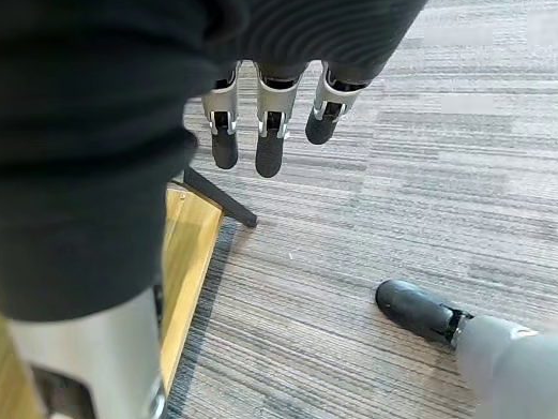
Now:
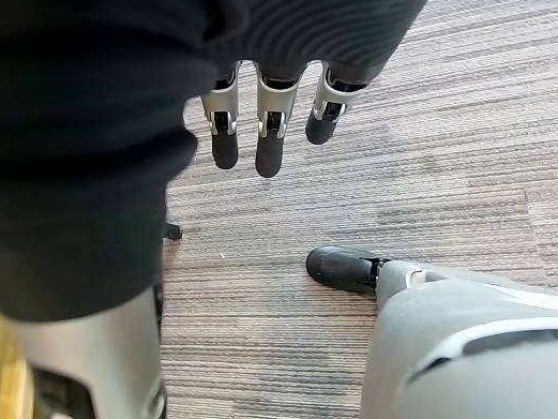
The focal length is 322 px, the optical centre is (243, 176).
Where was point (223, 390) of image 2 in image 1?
[258, 382]
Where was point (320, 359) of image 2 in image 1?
[365, 390]
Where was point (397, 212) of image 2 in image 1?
[494, 270]
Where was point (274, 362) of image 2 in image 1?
[316, 375]
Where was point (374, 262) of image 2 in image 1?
[455, 313]
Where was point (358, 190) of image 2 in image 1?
[455, 234]
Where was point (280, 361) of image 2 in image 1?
[322, 376]
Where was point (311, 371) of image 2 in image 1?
[351, 397]
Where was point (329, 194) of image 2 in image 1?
[420, 229]
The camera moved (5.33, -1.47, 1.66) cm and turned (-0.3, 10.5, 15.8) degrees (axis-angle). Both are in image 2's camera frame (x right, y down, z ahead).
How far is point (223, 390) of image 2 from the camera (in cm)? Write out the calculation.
Match in image 1: (258, 382)
Lens distortion: small
Without the rotation = (258, 382) rotated by (0.3, -10.5, -15.8) degrees = (255, 374)
Shift in x = 255 - 223 = 32 px
Pixels from centre = 255 - 243 = 12 px
Depth = (focal length × move right - pixels from centre × move ahead) / shift = (322 × 5.33 - 12 × 1.66) / 32 = (1716.26 - 19.92) / 32 = 1696.34 / 32 = 53.0 cm
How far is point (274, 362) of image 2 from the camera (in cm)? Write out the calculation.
Match in image 1: (316, 375)
Lens distortion: small
Without the rotation = (316, 375) rotated by (0.3, -10.5, -15.8) degrees = (305, 347)
Shift in x = 305 - 274 = 31 px
Pixels from centre = 305 - 243 = 62 px
Depth = (focal length × move right - pixels from centre × move ahead) / shift = (322 × 5.33 - 62 × 1.66) / 31 = (1716.26 - 102.92) / 31 = 1613.34 / 31 = 52.0 cm
